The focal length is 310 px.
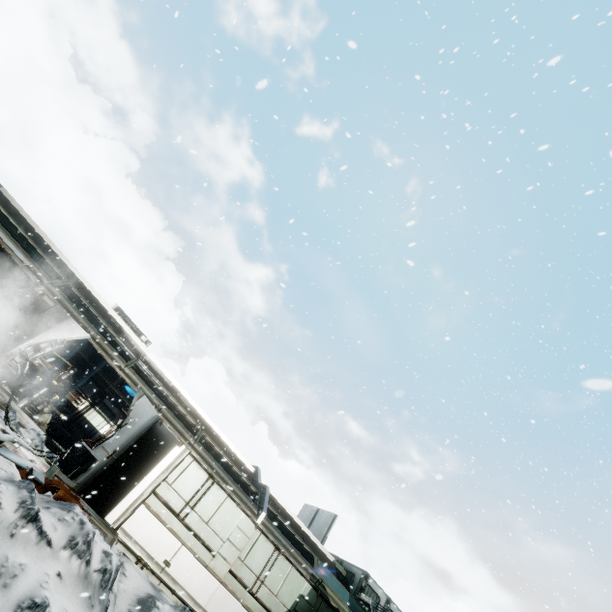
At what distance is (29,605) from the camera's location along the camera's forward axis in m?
4.44

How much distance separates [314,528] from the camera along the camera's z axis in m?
19.2

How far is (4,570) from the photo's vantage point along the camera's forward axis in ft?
14.8

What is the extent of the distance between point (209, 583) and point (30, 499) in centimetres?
689

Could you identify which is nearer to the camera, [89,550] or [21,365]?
[89,550]

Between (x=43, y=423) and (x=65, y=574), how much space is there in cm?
1174

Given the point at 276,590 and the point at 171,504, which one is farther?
the point at 276,590

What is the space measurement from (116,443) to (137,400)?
1.32 m

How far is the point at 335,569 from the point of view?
14.7 m

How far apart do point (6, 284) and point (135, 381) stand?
4608 millimetres

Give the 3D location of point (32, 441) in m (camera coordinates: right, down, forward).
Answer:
(-7.69, 3.81, 8.67)

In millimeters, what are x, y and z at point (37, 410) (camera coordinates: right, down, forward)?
(-12871, 5015, 14764)

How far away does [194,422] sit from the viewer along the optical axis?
463 inches

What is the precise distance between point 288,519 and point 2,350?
41.6ft

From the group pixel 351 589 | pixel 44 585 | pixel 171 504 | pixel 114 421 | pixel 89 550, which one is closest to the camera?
pixel 44 585

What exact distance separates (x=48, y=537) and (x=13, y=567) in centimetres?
79

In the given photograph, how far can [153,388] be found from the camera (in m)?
15.0

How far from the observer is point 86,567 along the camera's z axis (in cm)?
582

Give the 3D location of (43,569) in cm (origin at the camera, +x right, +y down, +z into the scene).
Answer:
(-430, 433, 506)

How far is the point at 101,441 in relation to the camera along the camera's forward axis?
8.71 meters

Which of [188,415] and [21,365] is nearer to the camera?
[188,415]

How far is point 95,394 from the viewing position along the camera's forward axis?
16175 millimetres

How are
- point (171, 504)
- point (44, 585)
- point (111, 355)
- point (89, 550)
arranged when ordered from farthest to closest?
point (111, 355) → point (171, 504) → point (89, 550) → point (44, 585)
